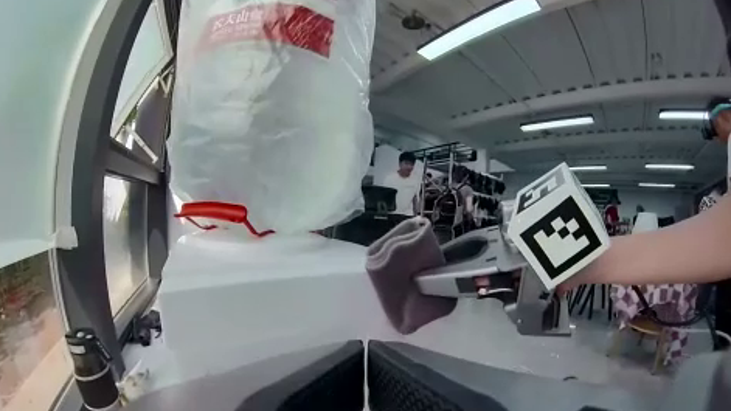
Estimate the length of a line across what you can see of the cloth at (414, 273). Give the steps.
Physical span ≈ 8.2 cm
Opposite edges: (374, 290), (443, 261)
Span in pixels = sqrt((443 - 374)^2 + (290 - 261)^2) = 75 px
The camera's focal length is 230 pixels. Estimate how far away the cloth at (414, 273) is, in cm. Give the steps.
Depth = focal length * physical span / span in pixels = 230 * 8.2 / 75 = 25.1 cm
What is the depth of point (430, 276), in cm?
23.4
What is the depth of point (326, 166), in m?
0.264
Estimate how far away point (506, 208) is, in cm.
21.1
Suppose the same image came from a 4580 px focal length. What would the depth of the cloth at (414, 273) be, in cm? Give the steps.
Depth = focal length * physical span / span in pixels = 4580 * 8.2 / 75 = 500.7 cm
